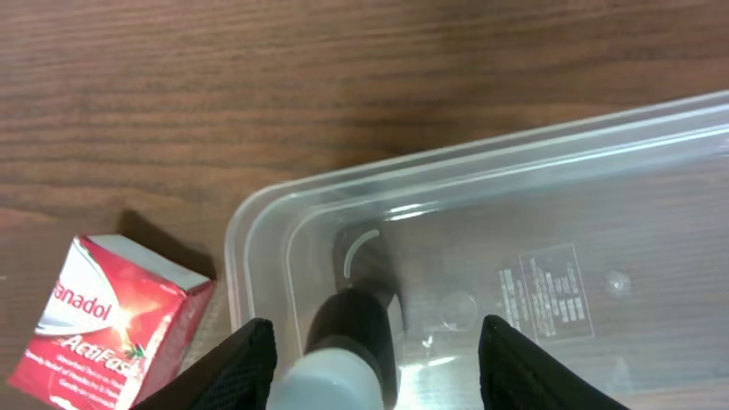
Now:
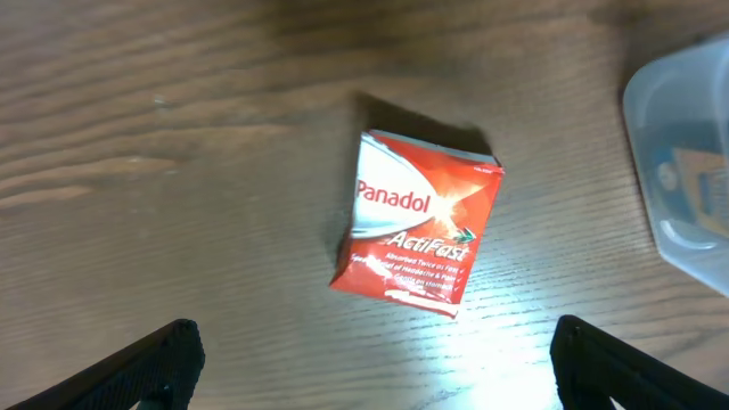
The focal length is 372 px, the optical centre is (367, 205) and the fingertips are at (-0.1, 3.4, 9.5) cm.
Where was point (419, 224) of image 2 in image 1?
[95, 331]
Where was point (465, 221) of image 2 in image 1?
[139, 336]
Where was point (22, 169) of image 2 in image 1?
out of view
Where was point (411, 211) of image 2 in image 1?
[92, 316]
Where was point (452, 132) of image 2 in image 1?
[187, 251]
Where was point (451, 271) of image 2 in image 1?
[116, 387]
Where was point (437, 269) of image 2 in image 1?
[103, 382]
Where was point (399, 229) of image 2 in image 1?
[75, 332]
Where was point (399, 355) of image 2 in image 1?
out of view
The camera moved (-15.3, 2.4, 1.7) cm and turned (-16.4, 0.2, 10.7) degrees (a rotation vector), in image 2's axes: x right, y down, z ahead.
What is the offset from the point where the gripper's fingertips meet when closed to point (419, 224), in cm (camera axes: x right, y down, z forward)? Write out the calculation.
In image 1: (95, 331)
Lens distortion: small
Corrected for the turn = (95, 331) rotated by (16.4, -0.2, -10.7) degrees = (129, 265)
Parallax in x = 129 − 419 = -290 px
Pixels from centre = 129 − 367 = -238 px
Depth = (focal length × move right − pixels from centre × move ahead) / parallax = (372 × (-15.3) − (-238) × 1.7) / (-290) = (-5691.6 − (-404.6)) / (-290) = -5287 / (-290) = 18.2 cm
Right of the camera = (x − centre x) × depth / focal length = (419 − 367) × 18.2 / 372 = 2.5 cm
Down from the camera = (y − centre y) × depth / focal length = (224 − 205) × 18.2 / 372 = 0.9 cm
Offset = (right, down, depth) − fingertips = (2.5, 0.9, 18.2) − (-0.1, 3.4, 9.5) = (2.6, -2.5, 8.7) cm
Between the fingers? no
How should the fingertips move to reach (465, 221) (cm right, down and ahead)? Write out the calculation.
In image 1: (139, 336)
Lens distortion: small
Corrected for the turn = (139, 336) rotated by (16.4, -0.2, -10.7) degrees = (170, 262)
Parallax in x = 170 − 465 = -295 px
Pixels from centre = 170 − 367 = -197 px
Depth = (focal length × move right − pixels from centre × move ahead) / parallax = (372 × (-15.3) − (-197) × 1.7) / (-295) = (-5691.6 − (-334.9)) / (-295) = -5356.7 / (-295) = 18.2 cm
Right of the camera = (x − centre x) × depth / focal length = (465 − 367) × 18.2 / 372 = 4.8 cm
Down from the camera = (y − centre y) × depth / focal length = (221 − 205) × 18.2 / 372 = 0.8 cm
Offset = (right, down, depth) − fingertips = (4.8, 0.8, 18.2) − (-0.1, 3.4, 9.5) = (4.9, -2.6, 8.7) cm
Between the fingers? no
